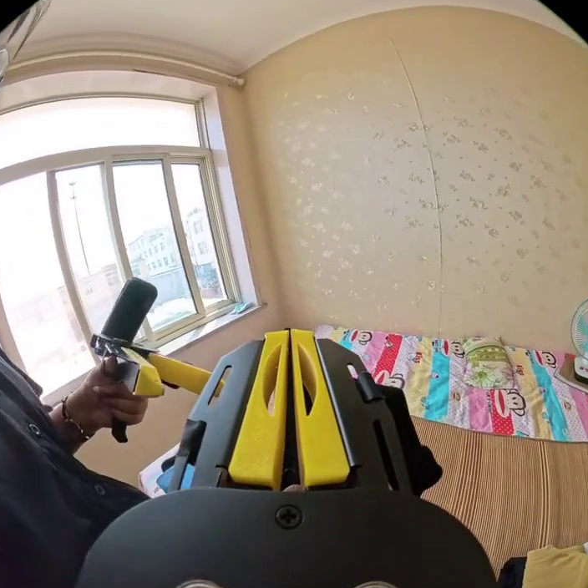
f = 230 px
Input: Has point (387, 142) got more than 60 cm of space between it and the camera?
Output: yes
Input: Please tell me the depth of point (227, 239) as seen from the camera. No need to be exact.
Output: 229 cm
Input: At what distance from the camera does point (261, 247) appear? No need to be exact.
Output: 237 cm
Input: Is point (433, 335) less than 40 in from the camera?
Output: no
